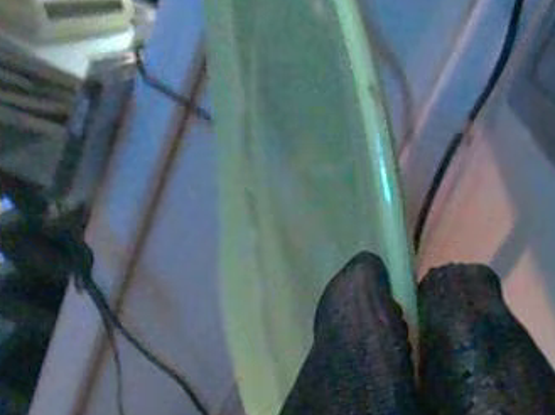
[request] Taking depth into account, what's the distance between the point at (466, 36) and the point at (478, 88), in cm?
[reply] About 3.9 cm
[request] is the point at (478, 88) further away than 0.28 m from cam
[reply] Yes
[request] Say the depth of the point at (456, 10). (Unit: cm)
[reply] About 48.6 cm
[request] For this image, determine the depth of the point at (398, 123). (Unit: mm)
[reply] About 518 mm
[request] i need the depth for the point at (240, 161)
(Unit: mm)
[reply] About 221 mm
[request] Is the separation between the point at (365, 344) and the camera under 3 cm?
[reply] No
